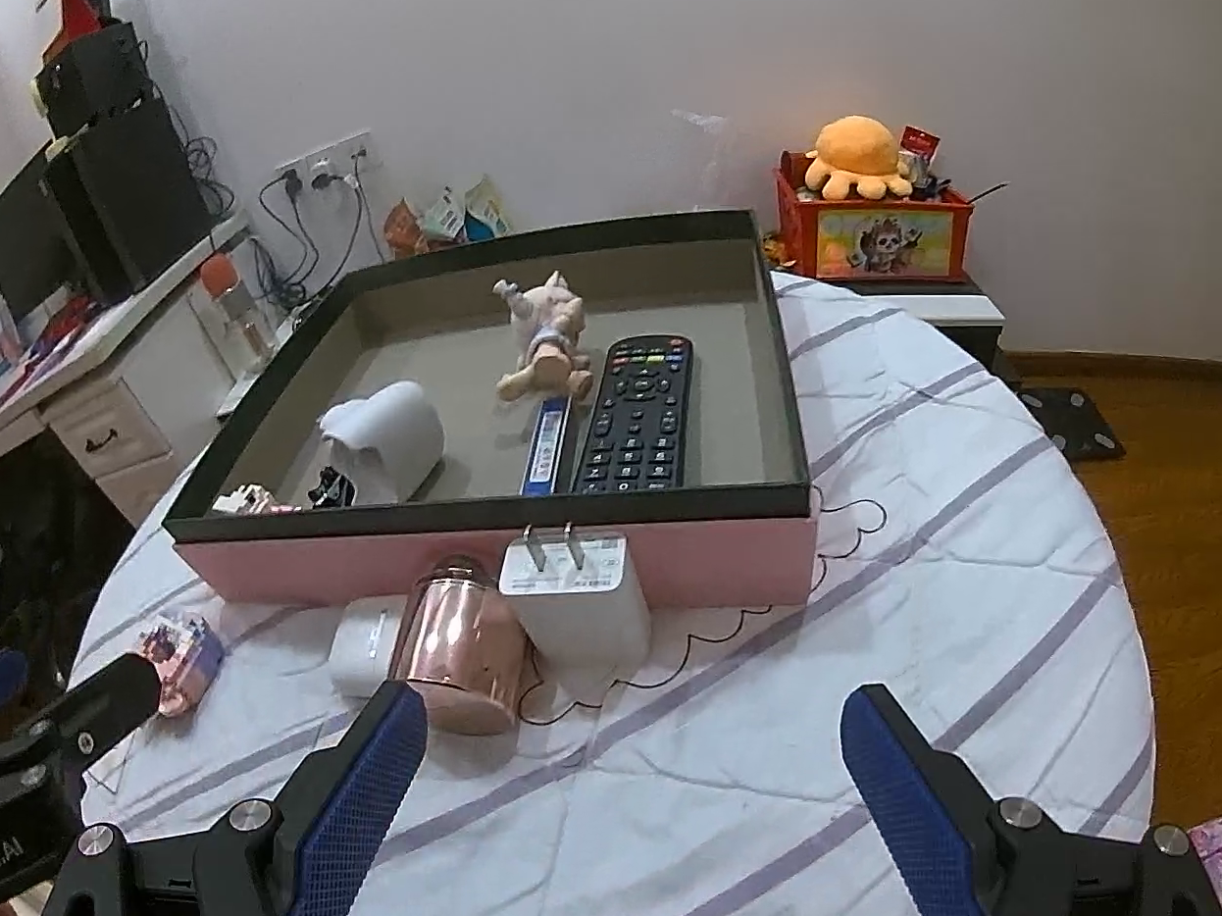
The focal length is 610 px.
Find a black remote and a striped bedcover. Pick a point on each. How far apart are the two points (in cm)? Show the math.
Black remote: pixel (633, 450), depth ≈ 25.2 cm
Striped bedcover: pixel (643, 915), depth ≈ 15.2 cm
Offset in the image plane ≈ 14.6 cm
Depth offset = 25.2 - 15.2 = 10.0 cm
Total distance = sqrt(offset in the image plane^2 + depth offset^2) = sqrt(14.6^2 + 10.0^2) = 17.7 cm
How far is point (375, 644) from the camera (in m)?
0.213
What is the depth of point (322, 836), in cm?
6.9
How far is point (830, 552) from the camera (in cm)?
22.7
